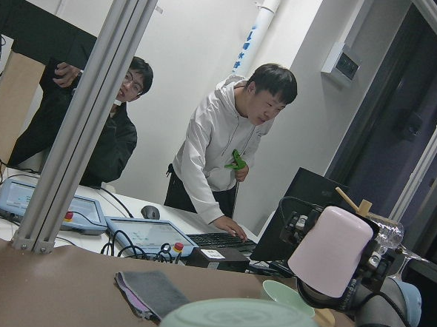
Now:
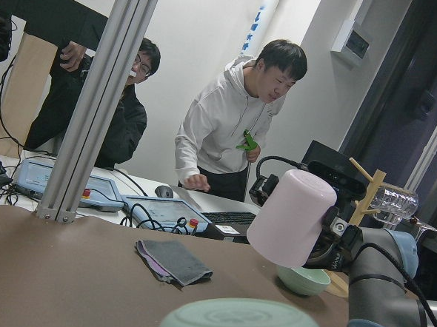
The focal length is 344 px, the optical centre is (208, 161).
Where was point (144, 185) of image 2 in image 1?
[130, 205]
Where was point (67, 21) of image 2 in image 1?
[56, 40]
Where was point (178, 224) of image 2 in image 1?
[162, 250]
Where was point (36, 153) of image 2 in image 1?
[20, 171]
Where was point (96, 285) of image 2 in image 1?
[70, 325]
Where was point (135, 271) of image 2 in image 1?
[113, 306]
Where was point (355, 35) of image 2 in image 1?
[344, 57]
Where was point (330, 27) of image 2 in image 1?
[321, 49]
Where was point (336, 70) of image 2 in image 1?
[326, 91]
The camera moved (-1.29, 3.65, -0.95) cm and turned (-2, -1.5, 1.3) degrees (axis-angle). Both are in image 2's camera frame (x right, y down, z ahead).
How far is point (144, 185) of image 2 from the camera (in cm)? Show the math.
In image 1: (130, 205)
Lens distortion: small
With the camera's turn undone = (130, 205) rotated by (2, 1.5, -1.3) degrees = (141, 194)
Shift in y = 194 - 185 = 9 px, too small to triangulate
Depth ~ 144.8 cm
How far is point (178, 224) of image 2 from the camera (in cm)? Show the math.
In image 1: (162, 250)
Lens distortion: small
With the camera's turn undone = (162, 250) rotated by (2, 1.5, -1.3) degrees = (173, 238)
Shift in y = 238 - 224 = 14 px
Pixels from centre = 238 - 161 = 77 px
Depth = (focal length * move down - pixels from centre * move ahead) / shift = (344 * 3.65 - 77 * (-0.95)) / 14 = (1255.6 - (-73.15)) / 14 = 1328.75 / 14 = 94.9 cm
